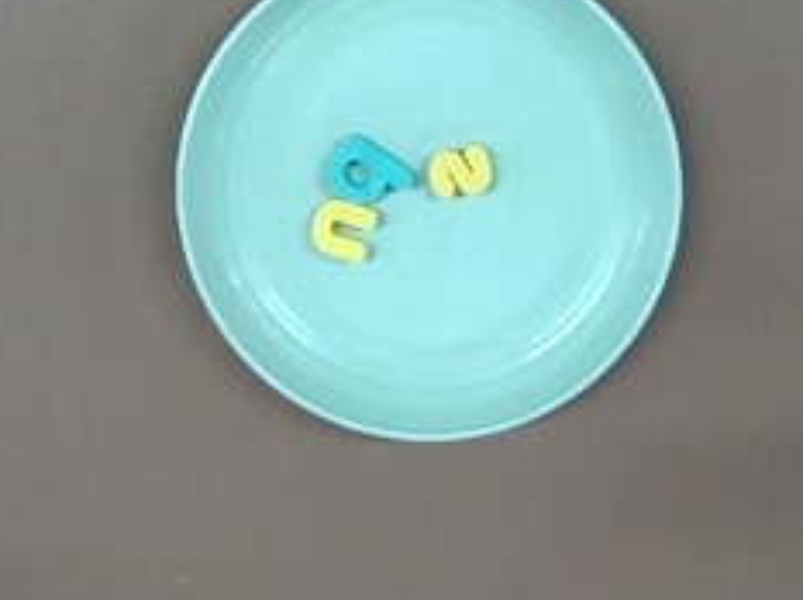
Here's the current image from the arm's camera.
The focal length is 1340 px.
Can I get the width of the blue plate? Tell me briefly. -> Width-wise, the blue plate comes in at 0.199 meters.
